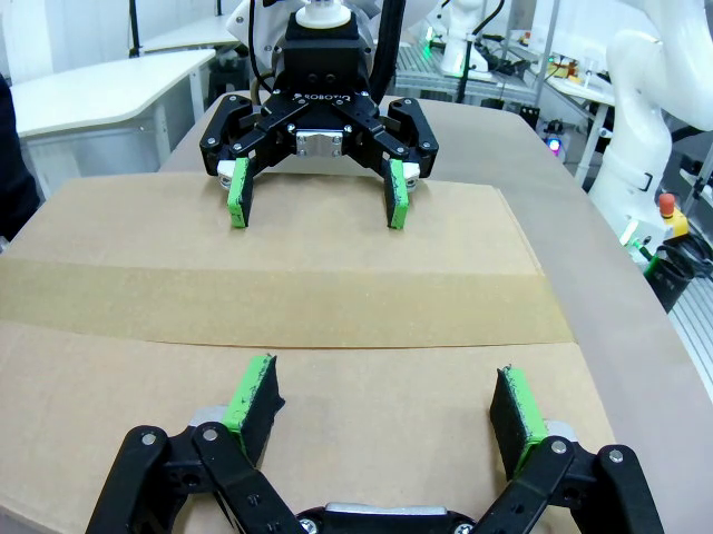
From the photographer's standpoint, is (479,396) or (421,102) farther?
(421,102)

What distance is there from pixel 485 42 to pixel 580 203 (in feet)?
6.577

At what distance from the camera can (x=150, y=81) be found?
82.1 centimetres

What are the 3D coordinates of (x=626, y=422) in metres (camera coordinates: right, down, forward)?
(0.214, 0.118, 0.255)

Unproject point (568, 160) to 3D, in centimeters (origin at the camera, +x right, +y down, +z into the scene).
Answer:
(120.8, -64.3, 202.6)

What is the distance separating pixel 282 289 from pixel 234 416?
0.097 metres

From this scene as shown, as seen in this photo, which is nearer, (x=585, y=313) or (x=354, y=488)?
(x=354, y=488)

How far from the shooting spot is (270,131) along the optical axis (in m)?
0.240

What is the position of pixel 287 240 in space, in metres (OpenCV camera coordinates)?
(-0.039, -0.018, 0.224)

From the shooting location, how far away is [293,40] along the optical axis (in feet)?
0.759

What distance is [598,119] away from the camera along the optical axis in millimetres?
1455

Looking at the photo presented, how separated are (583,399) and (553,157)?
555 mm

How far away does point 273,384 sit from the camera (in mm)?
133

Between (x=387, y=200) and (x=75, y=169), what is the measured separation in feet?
3.615

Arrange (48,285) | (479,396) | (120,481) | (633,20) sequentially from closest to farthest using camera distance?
1. (120,481)
2. (479,396)
3. (48,285)
4. (633,20)

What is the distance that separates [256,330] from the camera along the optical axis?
0.538ft

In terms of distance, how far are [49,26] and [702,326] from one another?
216.2 centimetres

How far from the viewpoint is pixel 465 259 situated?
21.3 cm

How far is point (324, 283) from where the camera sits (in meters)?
0.201

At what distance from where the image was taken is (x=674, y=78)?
1.294 ft

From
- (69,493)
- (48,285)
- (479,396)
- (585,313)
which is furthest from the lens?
(585,313)

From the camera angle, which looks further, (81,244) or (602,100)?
(602,100)

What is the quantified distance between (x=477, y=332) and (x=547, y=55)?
1.639m
